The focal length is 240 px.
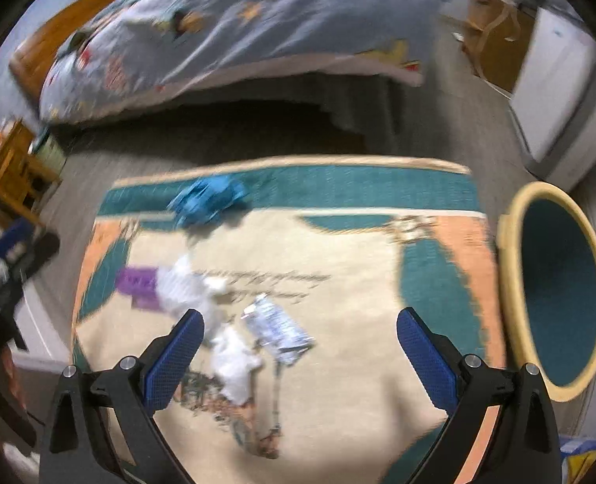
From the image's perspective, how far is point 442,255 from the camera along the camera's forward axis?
19.3 cm

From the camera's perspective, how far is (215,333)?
17.7 cm

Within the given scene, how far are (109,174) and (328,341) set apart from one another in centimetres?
96.5

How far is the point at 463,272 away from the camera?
0.597 feet

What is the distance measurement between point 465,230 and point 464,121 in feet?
2.210

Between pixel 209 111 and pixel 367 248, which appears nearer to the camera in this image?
pixel 367 248

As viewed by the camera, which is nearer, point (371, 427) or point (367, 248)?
point (371, 427)

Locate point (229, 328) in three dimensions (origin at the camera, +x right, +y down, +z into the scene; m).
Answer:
(-0.059, 0.074, 0.193)

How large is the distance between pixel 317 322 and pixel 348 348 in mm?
34

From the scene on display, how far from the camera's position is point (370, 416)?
14.9 cm

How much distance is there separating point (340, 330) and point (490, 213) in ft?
1.738

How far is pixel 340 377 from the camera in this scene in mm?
168

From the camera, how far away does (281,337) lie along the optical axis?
179 mm

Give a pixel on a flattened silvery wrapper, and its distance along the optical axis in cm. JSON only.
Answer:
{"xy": [275, 330], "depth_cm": 18.2}

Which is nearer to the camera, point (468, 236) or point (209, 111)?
point (468, 236)

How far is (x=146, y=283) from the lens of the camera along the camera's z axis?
0.631 feet

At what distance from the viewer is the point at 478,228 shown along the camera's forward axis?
0.195 meters

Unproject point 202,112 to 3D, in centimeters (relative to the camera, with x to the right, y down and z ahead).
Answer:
(-34.3, -46.6, 72.8)

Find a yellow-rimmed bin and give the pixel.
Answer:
[555,291]
